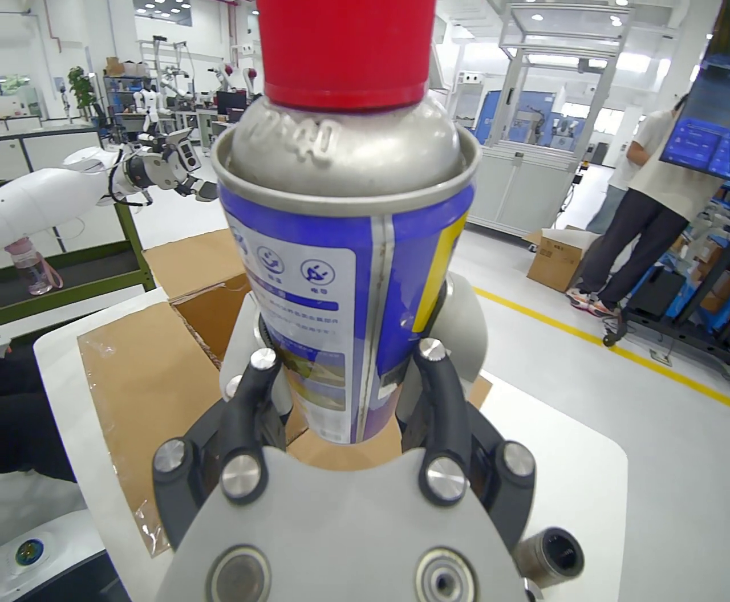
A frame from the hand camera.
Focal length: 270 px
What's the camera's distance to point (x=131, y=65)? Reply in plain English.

From where the picture was taken, point (x=131, y=65) is about 4.189 metres away.

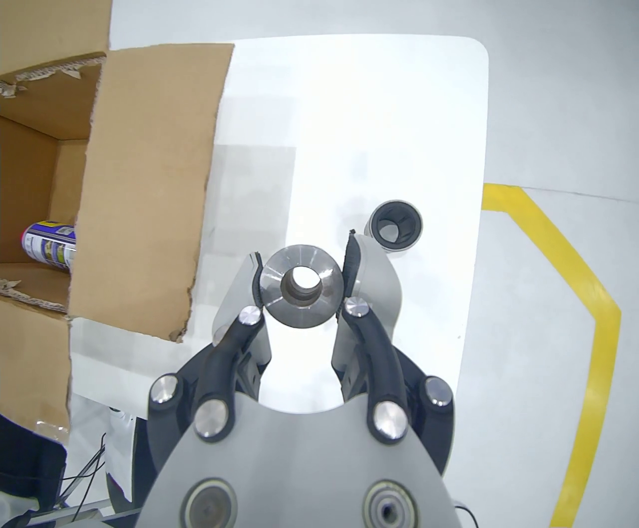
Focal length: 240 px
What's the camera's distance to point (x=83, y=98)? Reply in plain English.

From where the picture was taken, point (x=83, y=98) is about 0.252 metres away.

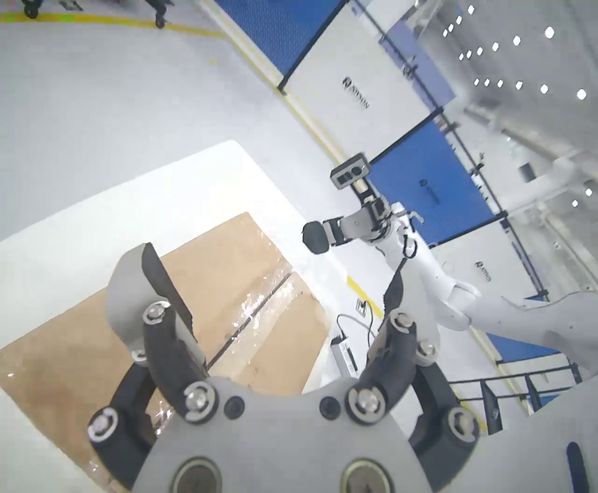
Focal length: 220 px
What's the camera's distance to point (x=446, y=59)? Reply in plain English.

From where the picture was taken, point (x=446, y=59) is about 3.946 metres away.

